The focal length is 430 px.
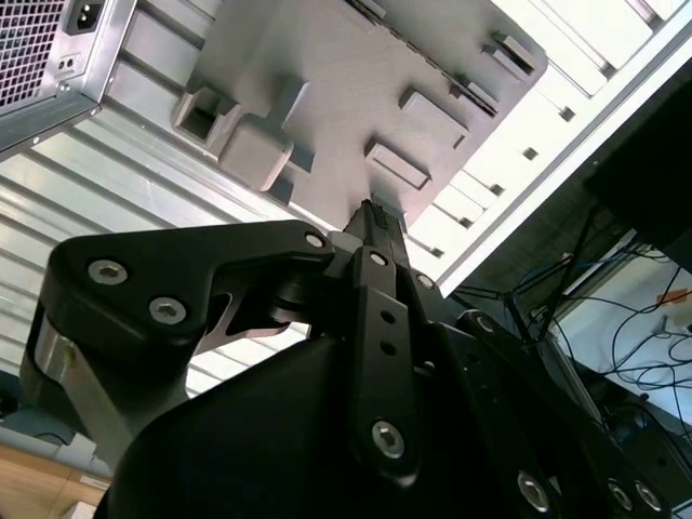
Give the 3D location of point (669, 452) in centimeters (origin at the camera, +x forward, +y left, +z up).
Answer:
(144.7, -111.0, -67.1)

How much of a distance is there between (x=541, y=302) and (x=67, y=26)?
57.19 inches

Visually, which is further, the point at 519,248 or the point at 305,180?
the point at 519,248

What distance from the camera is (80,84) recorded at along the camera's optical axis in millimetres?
314

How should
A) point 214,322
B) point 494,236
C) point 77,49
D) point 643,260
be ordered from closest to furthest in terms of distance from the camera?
point 214,322
point 77,49
point 494,236
point 643,260

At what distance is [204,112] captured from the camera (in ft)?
1.06

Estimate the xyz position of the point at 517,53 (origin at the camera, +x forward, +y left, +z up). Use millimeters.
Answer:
(289, -117, 138)

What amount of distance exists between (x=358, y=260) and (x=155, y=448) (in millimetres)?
75

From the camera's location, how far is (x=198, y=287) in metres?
0.08

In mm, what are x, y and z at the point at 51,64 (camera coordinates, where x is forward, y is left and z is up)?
(267, 185, 121)

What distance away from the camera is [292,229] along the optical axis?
4.59 inches

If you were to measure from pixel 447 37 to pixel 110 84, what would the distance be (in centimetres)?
25.7

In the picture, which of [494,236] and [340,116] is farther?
[494,236]

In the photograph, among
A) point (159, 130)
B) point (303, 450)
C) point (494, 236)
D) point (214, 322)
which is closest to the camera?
point (303, 450)

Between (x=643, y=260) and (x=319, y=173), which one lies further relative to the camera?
(x=643, y=260)

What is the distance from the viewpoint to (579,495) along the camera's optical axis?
0.272ft

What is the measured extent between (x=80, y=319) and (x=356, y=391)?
4.9 cm

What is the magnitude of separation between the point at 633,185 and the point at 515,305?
0.45 m

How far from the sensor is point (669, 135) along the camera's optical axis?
1062 mm

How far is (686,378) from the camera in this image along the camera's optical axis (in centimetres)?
146.3

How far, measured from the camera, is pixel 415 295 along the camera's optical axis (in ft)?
0.38

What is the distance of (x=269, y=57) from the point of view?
0.31 metres

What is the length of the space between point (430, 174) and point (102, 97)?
10.62 inches
